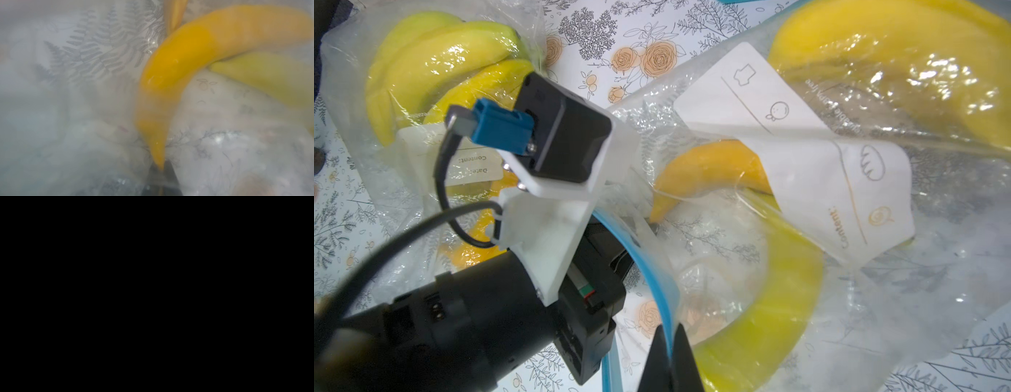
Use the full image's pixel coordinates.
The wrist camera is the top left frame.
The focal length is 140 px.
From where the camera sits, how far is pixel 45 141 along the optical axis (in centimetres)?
9.8

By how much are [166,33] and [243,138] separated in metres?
0.11

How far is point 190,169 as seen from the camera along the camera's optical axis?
0.357ft

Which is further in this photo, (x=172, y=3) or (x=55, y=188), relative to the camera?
(x=172, y=3)

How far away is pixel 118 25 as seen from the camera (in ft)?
0.39

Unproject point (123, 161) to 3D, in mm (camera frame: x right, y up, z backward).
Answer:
(-24, -42, -103)

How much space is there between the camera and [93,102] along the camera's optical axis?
106 millimetres

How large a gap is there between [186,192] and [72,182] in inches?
3.12

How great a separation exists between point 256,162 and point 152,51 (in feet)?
0.40

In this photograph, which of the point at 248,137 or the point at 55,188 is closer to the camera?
the point at 55,188

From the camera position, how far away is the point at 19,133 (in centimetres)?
9.7

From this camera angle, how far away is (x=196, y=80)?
12.0cm

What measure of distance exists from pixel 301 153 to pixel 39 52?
23.0 cm

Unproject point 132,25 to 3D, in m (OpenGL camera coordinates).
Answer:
(-0.021, 0.060, -0.120)

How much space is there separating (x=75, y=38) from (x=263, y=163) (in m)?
0.18

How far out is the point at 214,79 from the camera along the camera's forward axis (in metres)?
0.12

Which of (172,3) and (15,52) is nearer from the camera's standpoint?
(15,52)

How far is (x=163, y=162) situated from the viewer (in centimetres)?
9.7

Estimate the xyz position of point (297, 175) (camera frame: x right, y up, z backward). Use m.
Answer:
(0.118, -0.061, -0.120)

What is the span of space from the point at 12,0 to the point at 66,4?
0.04 meters

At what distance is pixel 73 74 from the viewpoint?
0.352 ft
